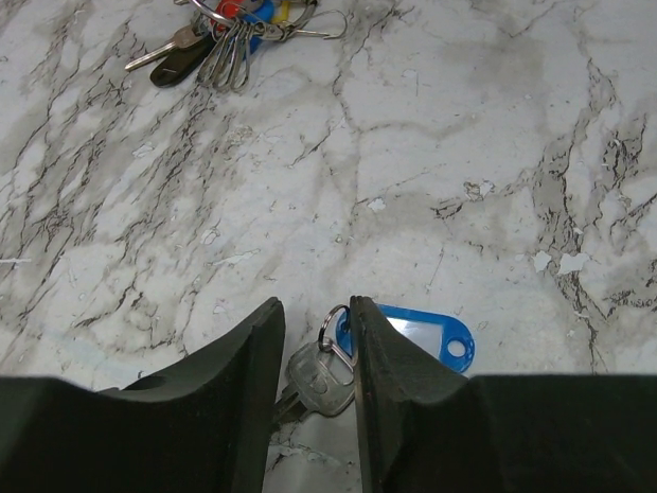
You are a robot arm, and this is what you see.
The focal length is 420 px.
| camera distance the spot at (158, 250) minus the spot at (385, 476) | 4.5 inches. |
| the spot at (262, 381) / the spot at (238, 224) distance | 3.7 inches. |
| camera-to-spot at (583, 27) distance | 8.4 inches. |
